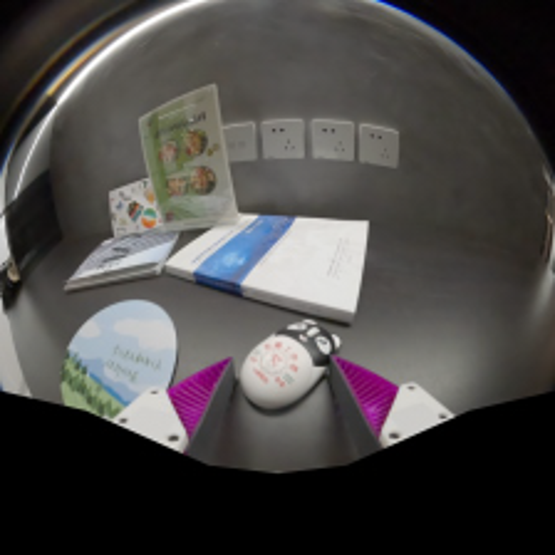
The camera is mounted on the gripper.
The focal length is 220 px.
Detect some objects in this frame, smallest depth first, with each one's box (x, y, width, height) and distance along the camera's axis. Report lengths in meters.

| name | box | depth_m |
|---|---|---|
| white panda computer mouse | [240, 320, 99, 89] | 0.158 |
| small white book | [166, 216, 203, 106] | 0.299 |
| green picture booklet | [139, 84, 99, 146] | 0.348 |
| white wall socket | [359, 124, 40, 44] | 0.354 |
| white wall socket | [312, 119, 42, 42] | 0.371 |
| white wall socket | [260, 119, 45, 40] | 0.385 |
| small white book | [64, 230, 114, 60] | 0.395 |
| white wall socket | [223, 121, 35, 43] | 0.401 |
| white patterned card | [109, 178, 52, 60] | 0.493 |

